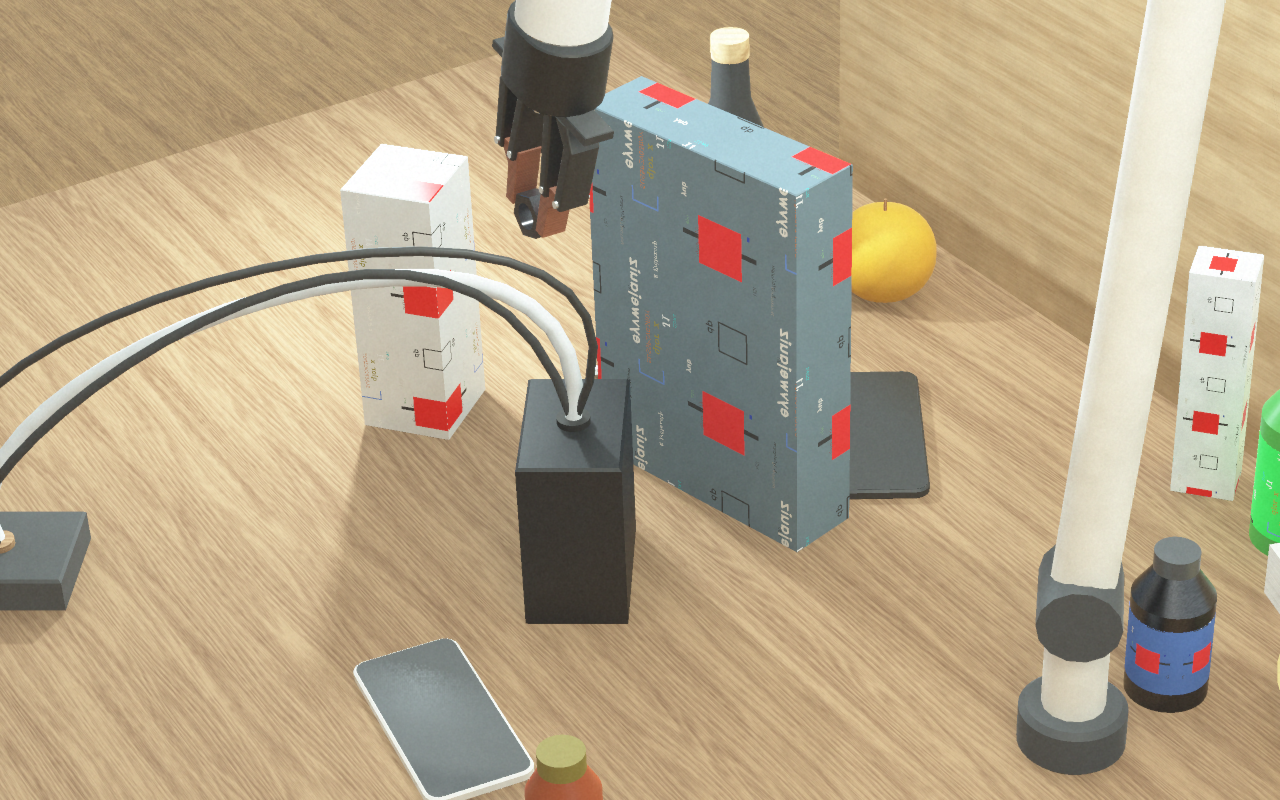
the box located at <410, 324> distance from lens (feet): 6.8
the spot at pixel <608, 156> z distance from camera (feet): 6.4
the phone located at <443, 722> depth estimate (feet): 6.0
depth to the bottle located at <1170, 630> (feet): 5.9
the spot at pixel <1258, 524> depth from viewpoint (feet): 6.5
